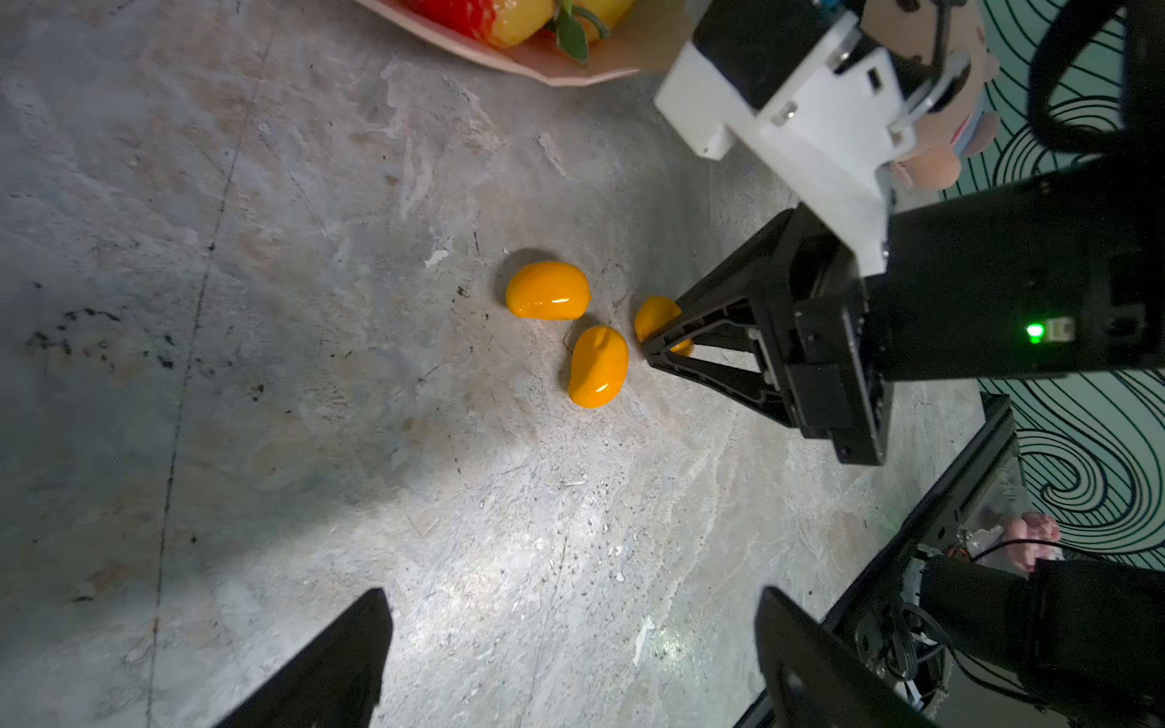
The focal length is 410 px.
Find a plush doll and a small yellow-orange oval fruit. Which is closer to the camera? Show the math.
Plush doll: pixel (956, 132), depth ≈ 26.7 cm
Small yellow-orange oval fruit: pixel (548, 292), depth ≈ 17.7 cm
Comparison: 17.7 < 26.7
Closer to the camera: small yellow-orange oval fruit
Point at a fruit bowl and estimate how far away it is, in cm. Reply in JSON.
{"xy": [645, 41], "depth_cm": 15.9}
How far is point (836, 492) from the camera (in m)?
0.31
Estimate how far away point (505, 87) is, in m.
0.19
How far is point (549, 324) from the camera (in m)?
0.20
